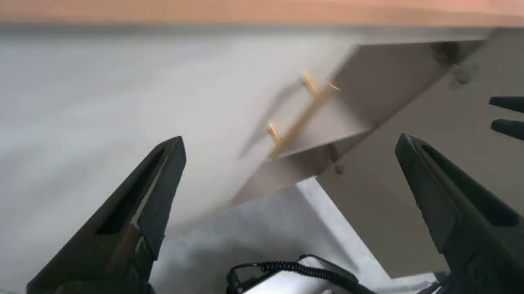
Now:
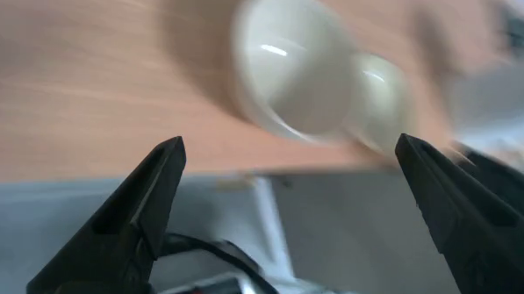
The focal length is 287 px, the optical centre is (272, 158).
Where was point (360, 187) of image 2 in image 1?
[424, 127]
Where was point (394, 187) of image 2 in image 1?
[466, 103]
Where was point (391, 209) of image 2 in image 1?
[474, 129]
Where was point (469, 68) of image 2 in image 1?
out of view
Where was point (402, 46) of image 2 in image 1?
out of view
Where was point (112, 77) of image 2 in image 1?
out of view
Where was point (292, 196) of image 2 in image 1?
[350, 183]
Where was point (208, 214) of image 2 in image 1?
[269, 239]
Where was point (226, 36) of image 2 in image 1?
out of view
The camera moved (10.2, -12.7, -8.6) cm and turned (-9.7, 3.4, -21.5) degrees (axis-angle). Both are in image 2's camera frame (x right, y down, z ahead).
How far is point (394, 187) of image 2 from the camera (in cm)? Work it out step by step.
Match in image 1: (466, 103)
Lens distortion: small
With the camera's turn undone = (466, 103) rotated by (9.7, -3.4, 21.5) degrees = (462, 127)
Parallax in x = 462 - 394 = 68 px
Pixels from centre = 462 - 272 = 190 px
Depth = (focal length × move right - pixels from centre × move ahead) / parallax = (287 × 10.2 - 190 × (-8.6)) / 68 = (2927.4 - (-1634)) / 68 = 4561.4 / 68 = 67.1 cm
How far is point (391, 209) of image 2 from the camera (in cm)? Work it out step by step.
Match in image 1: (474, 129)
Lens distortion: small
With the camera's turn undone = (474, 129) rotated by (9.7, -3.4, 21.5) degrees = (457, 154)
Parallax in x = 457 - 391 = 66 px
Pixels from centre = 457 - 272 = 185 px
Depth = (focal length × move right - pixels from centre × move ahead) / parallax = (287 × 10.2 - 185 × (-8.6)) / 66 = (2927.4 - (-1591)) / 66 = 4518.4 / 66 = 68.5 cm
